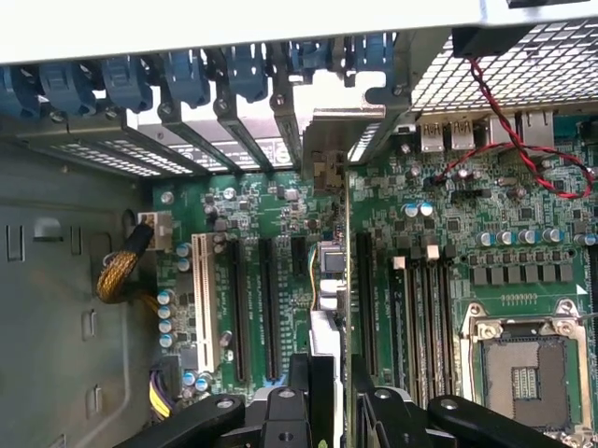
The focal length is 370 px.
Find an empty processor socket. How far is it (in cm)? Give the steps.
Position in the image: (523, 374)
Edge pixels: (462, 370), (587, 365)
Apparent size = sqrt((587 - 462)^2 + (370 - 365)^2) = 125 px
Physical size: about 7.6 cm
Distance from the camera = focal length * physical size / apparent size = 370 * 7.6 / 125 = 22.5 cm
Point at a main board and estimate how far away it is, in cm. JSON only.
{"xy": [467, 215], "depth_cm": 23.2}
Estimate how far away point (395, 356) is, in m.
0.23
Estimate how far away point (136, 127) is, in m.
0.14
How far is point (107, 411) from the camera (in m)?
0.19
